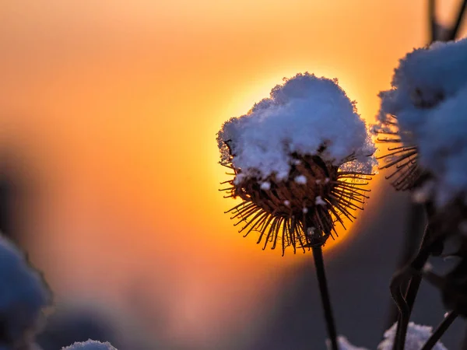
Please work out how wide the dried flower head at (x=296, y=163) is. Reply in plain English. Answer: Measured across, the dried flower head at (x=296, y=163) comes to 2.6 centimetres.
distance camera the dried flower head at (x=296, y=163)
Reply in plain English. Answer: Along the camera's viewing axis, the dried flower head at (x=296, y=163) is 13.3 centimetres out.
